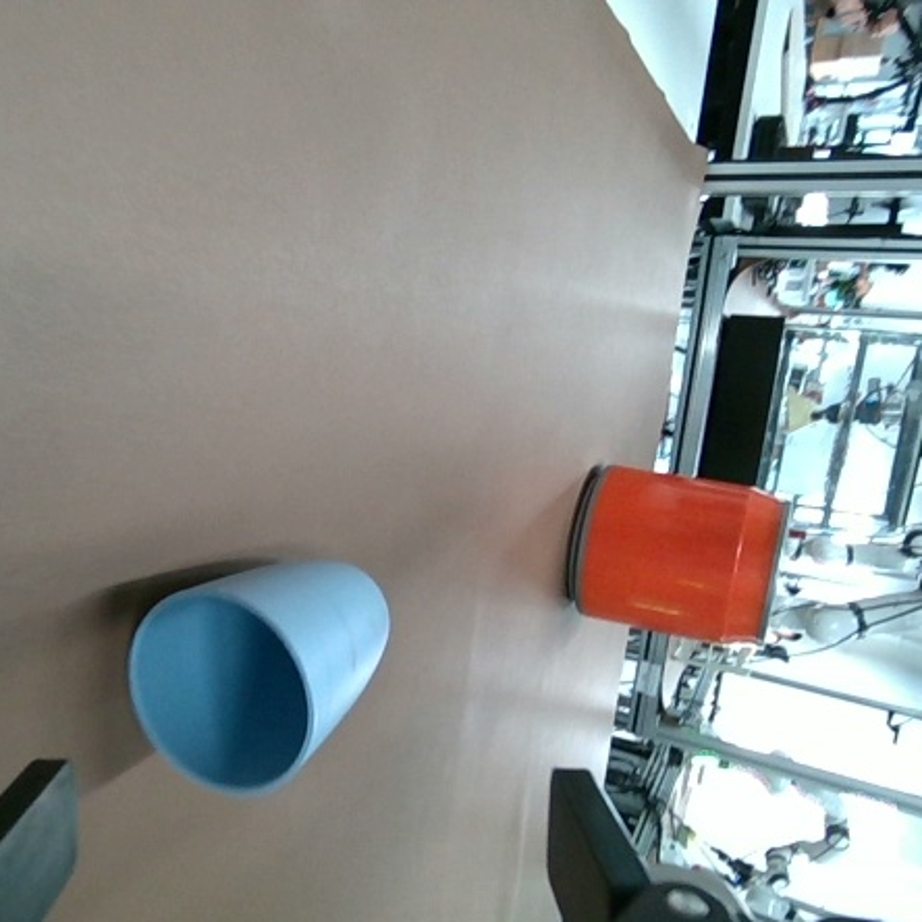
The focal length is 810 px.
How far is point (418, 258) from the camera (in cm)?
45.3
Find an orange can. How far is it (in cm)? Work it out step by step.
Location: (673, 555)
Endpoints: (571, 533), (775, 573)
Size in pixels = sqrt((775 - 571)^2 + (573 - 533)^2) = 208 px
True size ≈ 19.9 cm
Distance = focal length * true size / size in pixels = 810 * 19.9 / 208 = 77.5 cm
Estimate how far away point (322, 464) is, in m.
0.402
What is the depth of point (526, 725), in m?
0.849
